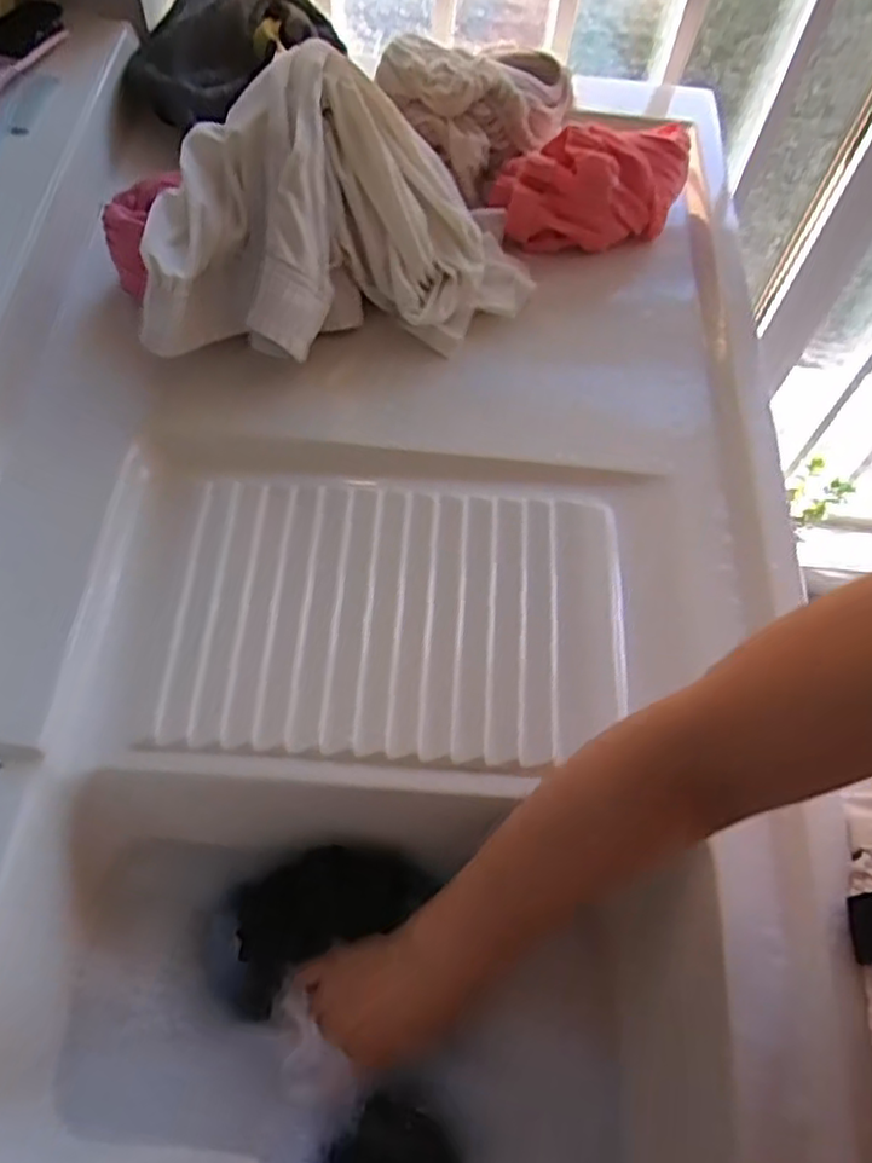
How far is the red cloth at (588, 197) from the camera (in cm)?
67.8
